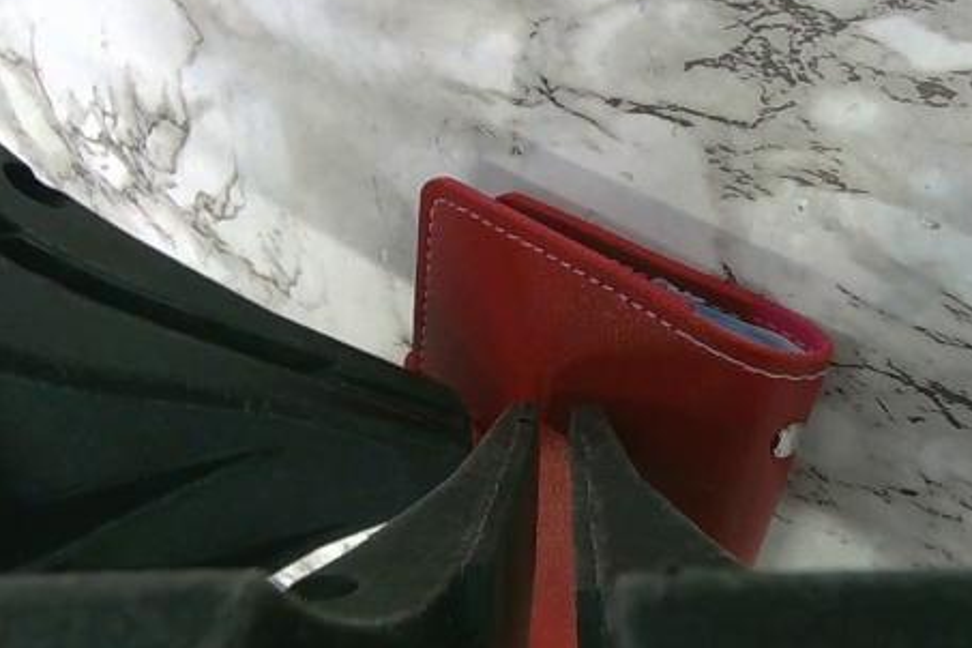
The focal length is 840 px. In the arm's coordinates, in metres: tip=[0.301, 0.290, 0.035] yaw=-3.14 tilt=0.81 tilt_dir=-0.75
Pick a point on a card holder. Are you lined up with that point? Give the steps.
Card holder: pixel (625, 352)
Going straight down, the gripper lands at: (567, 418)
Gap right in the image ≈ 0.013 m
Gap up in the image ≈ 0.016 m
Image right, in the arm's axes = (cos(yaw), sin(yaw)) = (cos(-3.14), sin(-3.14)) = (-1.000, -0.002)
Image up, in the arm's axes = (-sin(yaw), cos(yaw)) = (0.002, -1.000)
Move = gap right * image right + gap up * image up = 0.013 * (-1.000, -0.002) + 0.016 * (0.002, -1.000) = (-0.013, -0.016) m
Goal = tip + move = (0.301, 0.290) + (-0.013, -0.016) = (0.288, 0.274) m
Distance to move = sqrt((-0.013)^2 + (-0.016)^2) = 0.021 m
Lined up (within 0.02 m)? 0.021 >= 0.02, so no
